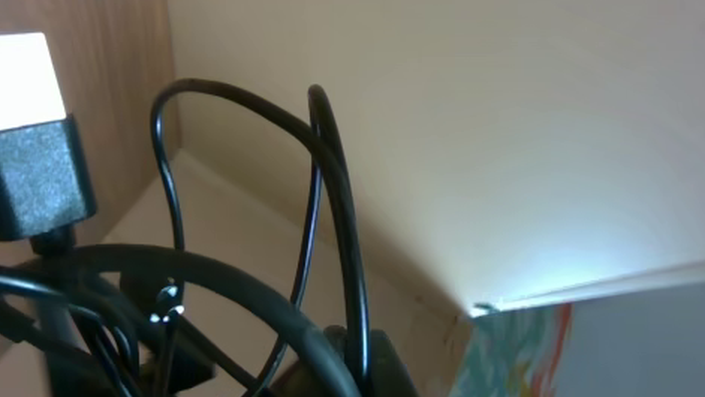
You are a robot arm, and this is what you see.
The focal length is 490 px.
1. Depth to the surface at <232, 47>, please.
approximately 645 mm
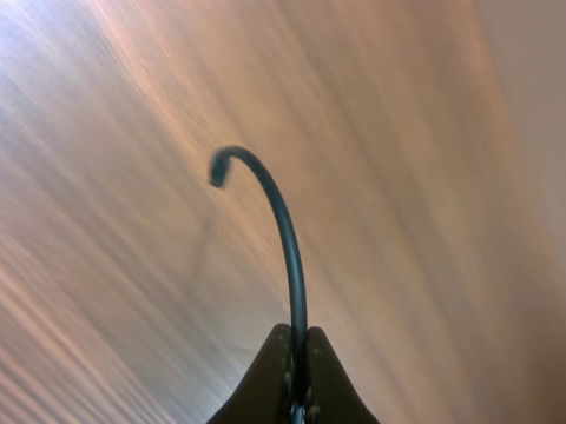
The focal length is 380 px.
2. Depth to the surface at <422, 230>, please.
approximately 433 mm
